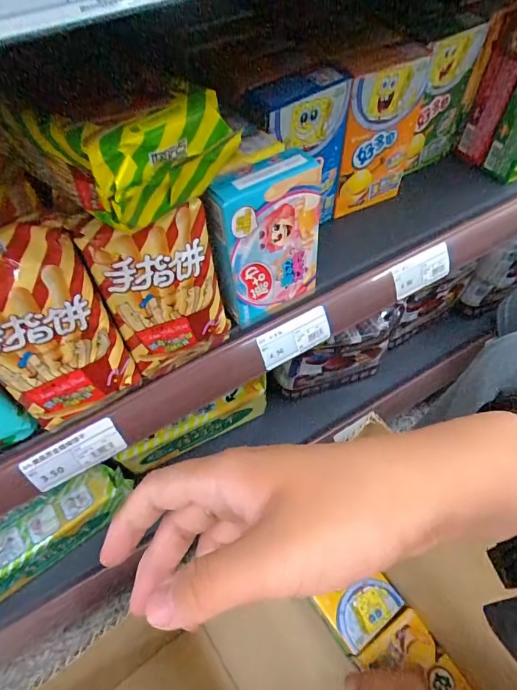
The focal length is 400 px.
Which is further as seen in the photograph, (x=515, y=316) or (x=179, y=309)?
(x=515, y=316)

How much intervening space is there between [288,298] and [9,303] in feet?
0.758

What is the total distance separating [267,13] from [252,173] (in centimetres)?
12.3

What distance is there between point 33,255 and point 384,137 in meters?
0.350

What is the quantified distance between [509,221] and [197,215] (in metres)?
0.414

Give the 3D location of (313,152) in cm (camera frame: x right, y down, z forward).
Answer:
(5.2, -18.3, 38.3)

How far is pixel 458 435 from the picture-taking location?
155 mm

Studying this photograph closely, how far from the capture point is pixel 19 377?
273mm

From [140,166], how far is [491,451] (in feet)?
0.669

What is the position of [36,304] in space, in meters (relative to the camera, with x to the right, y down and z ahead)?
(-0.135, -0.024, 0.247)

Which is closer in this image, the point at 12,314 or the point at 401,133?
the point at 12,314

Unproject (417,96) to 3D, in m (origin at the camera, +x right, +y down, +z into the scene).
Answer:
(0.156, -0.244, 0.398)

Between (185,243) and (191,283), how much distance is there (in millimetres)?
34

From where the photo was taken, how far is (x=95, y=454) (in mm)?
353

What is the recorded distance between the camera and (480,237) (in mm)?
480

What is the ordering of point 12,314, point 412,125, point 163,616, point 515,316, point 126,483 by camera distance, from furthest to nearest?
point 515,316, point 126,483, point 412,125, point 12,314, point 163,616

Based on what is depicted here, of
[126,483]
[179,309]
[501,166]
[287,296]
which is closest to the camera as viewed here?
[179,309]

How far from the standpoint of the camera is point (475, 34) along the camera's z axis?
1.296ft

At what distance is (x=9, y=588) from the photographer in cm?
50.1

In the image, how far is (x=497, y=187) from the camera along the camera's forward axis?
504 millimetres

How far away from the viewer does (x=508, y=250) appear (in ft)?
1.979

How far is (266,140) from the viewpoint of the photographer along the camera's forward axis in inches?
12.68

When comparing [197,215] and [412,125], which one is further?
[412,125]
